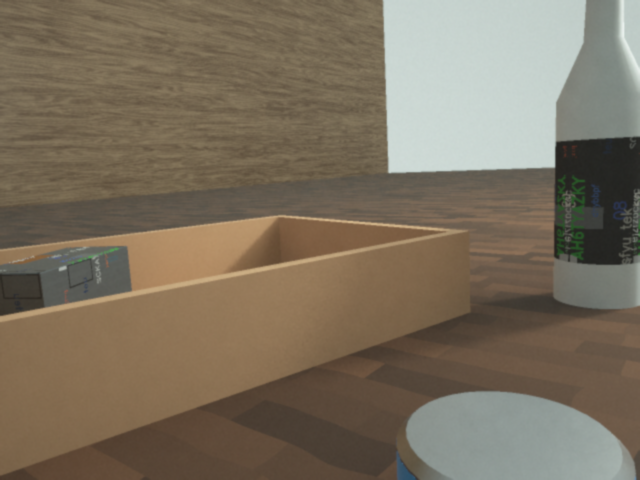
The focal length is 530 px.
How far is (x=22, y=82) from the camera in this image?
2670mm

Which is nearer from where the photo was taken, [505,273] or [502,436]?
[502,436]

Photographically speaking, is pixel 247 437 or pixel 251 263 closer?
pixel 247 437

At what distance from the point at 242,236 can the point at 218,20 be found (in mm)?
3396

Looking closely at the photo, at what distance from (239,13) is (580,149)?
375.3 centimetres

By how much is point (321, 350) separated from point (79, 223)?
1394 mm

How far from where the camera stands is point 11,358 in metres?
0.254

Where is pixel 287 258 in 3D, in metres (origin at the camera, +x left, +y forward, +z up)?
(0.042, 0.684, -0.024)

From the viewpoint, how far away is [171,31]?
3345 mm

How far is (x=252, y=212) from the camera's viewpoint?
1.633m

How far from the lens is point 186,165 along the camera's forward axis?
3.487m

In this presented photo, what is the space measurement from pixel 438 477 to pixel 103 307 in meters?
0.190

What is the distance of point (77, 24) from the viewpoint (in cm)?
287.4

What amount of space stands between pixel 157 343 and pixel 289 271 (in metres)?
0.097

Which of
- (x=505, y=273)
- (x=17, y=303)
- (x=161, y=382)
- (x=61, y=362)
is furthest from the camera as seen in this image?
(x=505, y=273)

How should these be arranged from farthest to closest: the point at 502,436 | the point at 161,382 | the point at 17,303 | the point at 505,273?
the point at 505,273 > the point at 17,303 > the point at 161,382 > the point at 502,436

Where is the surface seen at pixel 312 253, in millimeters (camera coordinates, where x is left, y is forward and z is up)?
(9, 639, -16)

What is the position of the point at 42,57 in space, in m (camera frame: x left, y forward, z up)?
(1.443, 2.740, 0.949)

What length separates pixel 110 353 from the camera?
0.283 meters

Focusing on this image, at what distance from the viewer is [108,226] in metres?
1.431

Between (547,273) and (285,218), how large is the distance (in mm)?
323

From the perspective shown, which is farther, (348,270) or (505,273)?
(505,273)

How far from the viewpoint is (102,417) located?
0.283 metres
